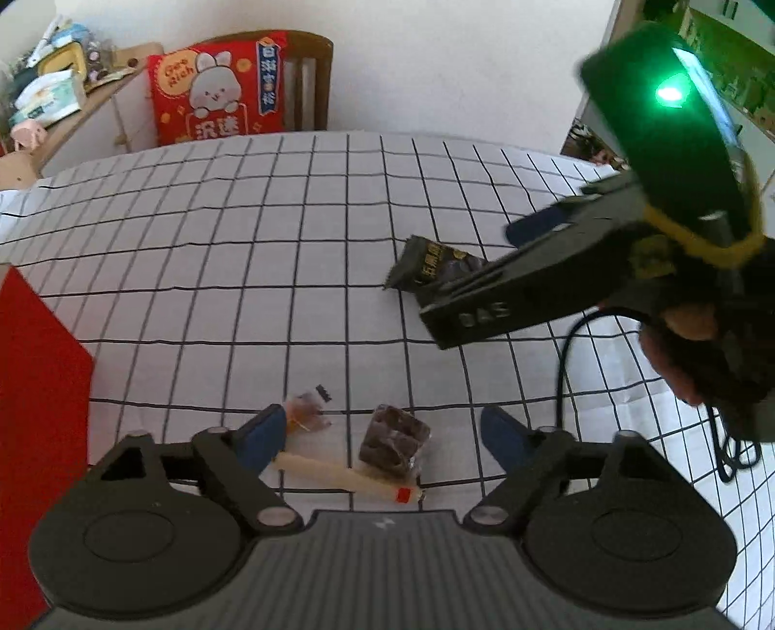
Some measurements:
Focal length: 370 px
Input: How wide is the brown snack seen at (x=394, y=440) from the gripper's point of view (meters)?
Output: 0.029 m
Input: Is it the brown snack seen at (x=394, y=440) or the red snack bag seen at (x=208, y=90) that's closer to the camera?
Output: The brown snack
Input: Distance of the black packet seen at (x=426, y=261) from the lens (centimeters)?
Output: 24.3 cm
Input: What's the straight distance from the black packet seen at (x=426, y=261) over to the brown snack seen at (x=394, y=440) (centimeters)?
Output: 12.3 cm
